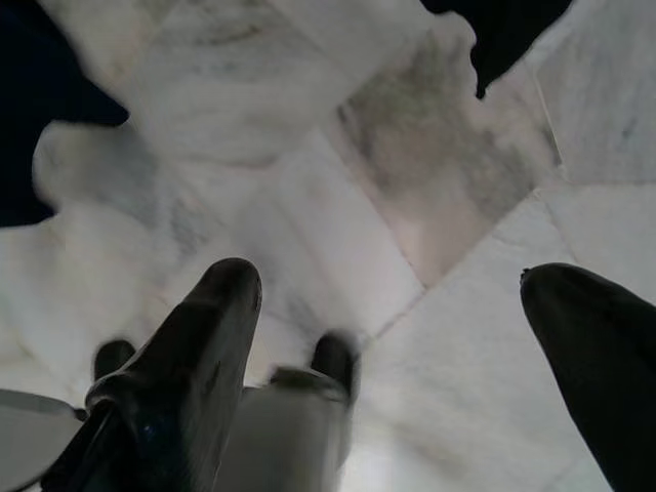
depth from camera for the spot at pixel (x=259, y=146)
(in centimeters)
Maybe 67.1 cm.
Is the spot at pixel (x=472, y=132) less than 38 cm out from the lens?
no
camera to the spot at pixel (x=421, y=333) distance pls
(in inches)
The depth is 24.8 in.
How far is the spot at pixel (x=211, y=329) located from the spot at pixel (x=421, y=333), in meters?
I get 0.596 m.
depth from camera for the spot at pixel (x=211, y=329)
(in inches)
Approximately 2.8 in.
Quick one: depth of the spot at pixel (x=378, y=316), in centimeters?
The camera is 63.5 cm from the spot at pixel (x=378, y=316).
